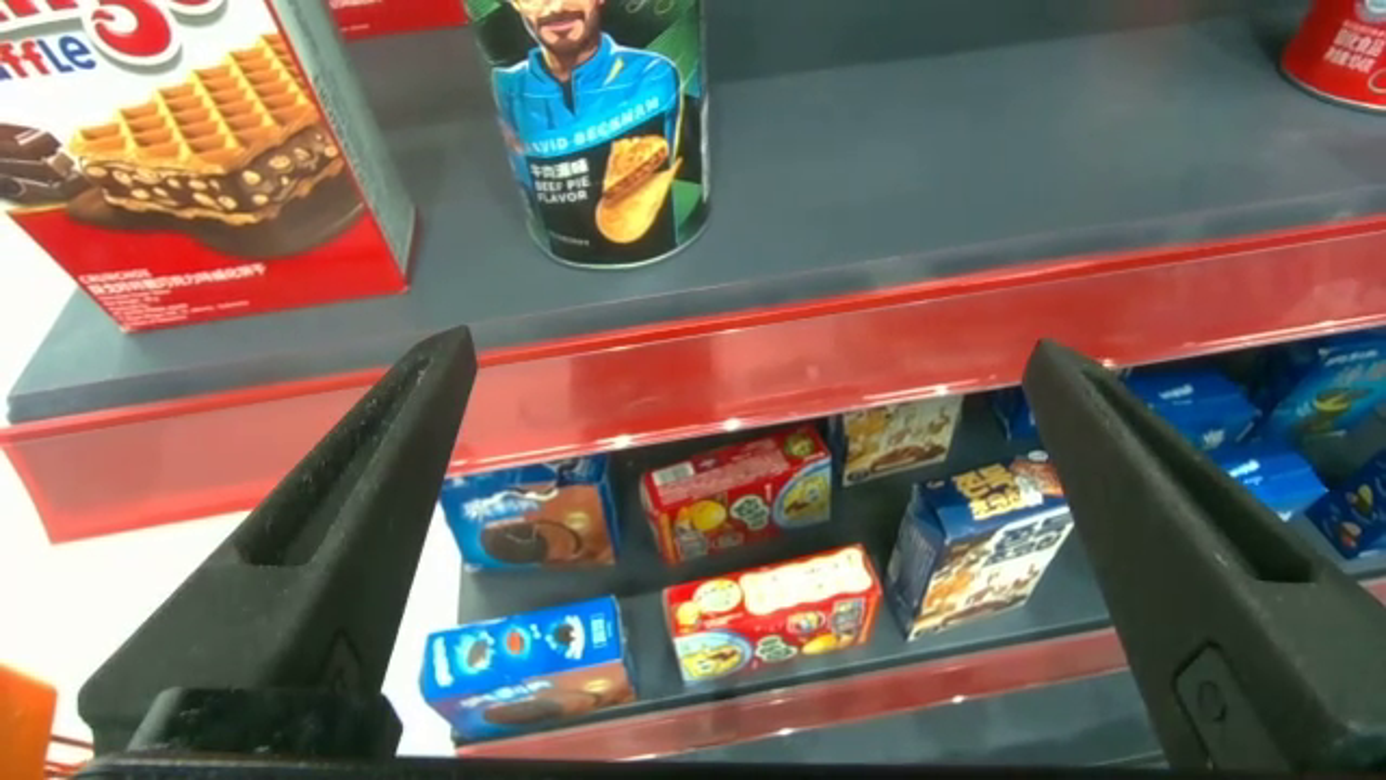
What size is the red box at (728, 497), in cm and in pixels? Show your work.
Actual size: about 14.4 cm
Edges: (648, 519), (831, 470)
Size in the image = sqrt((831 - 648)^2 + (519 - 470)^2) = 189 px
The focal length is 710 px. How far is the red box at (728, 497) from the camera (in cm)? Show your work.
Depth = focal length * actual size / size in the image = 710 * 14.4 / 189 = 54.1 cm
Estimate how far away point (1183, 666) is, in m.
0.085
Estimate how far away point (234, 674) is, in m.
0.067
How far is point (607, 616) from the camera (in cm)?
46.6
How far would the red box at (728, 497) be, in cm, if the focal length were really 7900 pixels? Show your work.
Depth = focal length * actual size / size in the image = 7900 * 14.4 / 189 = 601.9 cm
